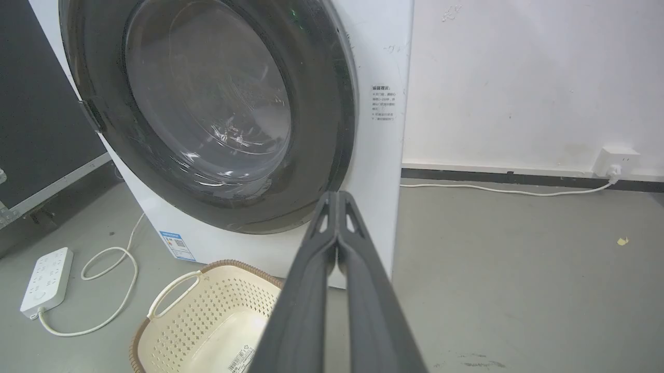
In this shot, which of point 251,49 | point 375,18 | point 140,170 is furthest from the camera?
point 140,170

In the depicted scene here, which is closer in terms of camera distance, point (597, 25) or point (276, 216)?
point (276, 216)

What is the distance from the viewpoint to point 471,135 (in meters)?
0.851

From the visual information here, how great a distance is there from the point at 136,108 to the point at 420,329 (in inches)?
28.08

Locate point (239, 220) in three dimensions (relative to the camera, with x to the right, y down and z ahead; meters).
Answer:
(-0.170, 0.068, 0.478)

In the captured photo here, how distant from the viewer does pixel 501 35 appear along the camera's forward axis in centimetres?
68.0

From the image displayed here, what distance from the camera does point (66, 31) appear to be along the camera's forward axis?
359mm

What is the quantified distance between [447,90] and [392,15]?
1.996ft

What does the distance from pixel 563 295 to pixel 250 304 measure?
72.8 centimetres

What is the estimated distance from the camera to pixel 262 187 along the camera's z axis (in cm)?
43.1

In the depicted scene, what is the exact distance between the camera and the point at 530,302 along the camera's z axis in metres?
0.561

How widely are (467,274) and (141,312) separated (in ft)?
2.741

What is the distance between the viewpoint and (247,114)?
442 mm

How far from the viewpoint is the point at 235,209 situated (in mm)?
468

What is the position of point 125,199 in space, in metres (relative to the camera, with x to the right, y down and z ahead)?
(-0.899, 0.068, 1.096)

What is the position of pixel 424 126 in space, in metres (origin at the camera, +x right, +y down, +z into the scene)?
(0.324, -0.201, 0.876)

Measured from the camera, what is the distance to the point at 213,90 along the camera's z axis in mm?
433

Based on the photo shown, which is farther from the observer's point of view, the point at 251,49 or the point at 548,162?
the point at 548,162

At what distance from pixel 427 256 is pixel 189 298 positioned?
59.0cm

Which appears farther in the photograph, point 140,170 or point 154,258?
point 154,258

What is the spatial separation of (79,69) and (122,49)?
0.087 meters

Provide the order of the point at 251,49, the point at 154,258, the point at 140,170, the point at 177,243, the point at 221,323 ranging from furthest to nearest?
the point at 154,258 > the point at 177,243 > the point at 221,323 > the point at 140,170 > the point at 251,49

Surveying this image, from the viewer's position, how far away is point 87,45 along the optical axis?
37.3 cm
